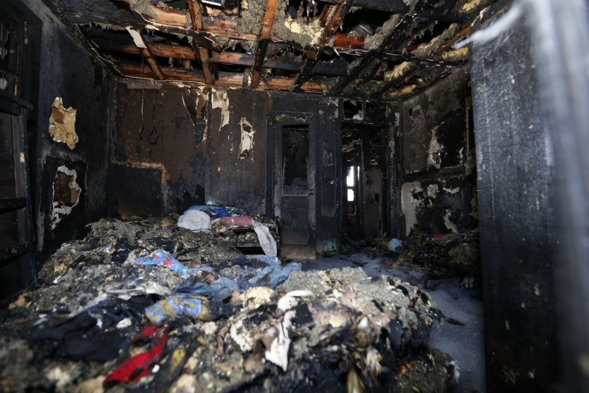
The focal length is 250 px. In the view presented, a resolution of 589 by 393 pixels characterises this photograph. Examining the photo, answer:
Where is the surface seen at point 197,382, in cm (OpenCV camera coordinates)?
(-49, 95, 129)

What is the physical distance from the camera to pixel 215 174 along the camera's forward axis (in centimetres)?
517

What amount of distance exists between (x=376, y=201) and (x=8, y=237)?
25.0 feet

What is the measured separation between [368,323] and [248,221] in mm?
3015

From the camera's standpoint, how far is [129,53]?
12.9 feet

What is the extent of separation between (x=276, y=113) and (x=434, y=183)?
139 inches

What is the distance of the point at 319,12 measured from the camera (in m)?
3.29

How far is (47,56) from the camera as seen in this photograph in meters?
2.87

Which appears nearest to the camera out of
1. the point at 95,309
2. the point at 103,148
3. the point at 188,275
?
the point at 95,309

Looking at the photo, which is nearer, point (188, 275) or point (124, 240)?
point (188, 275)

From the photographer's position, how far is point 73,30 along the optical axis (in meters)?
3.28

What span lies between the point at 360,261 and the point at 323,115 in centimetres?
319

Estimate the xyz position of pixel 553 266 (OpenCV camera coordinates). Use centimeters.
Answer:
(103, 28, 100)

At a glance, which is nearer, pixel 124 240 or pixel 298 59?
pixel 124 240

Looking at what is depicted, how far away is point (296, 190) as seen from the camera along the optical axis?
18.1 ft

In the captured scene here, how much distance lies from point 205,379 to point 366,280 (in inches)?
58.7

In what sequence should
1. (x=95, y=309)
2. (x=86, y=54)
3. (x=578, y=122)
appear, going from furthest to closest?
(x=86, y=54) → (x=95, y=309) → (x=578, y=122)

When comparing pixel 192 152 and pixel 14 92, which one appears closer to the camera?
pixel 14 92

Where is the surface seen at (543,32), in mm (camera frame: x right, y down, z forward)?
(1001, -659, 1021)

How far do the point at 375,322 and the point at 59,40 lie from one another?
458 centimetres

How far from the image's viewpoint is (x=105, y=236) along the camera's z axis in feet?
10.4

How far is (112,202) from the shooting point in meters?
4.73

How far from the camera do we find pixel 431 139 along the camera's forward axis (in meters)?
5.08
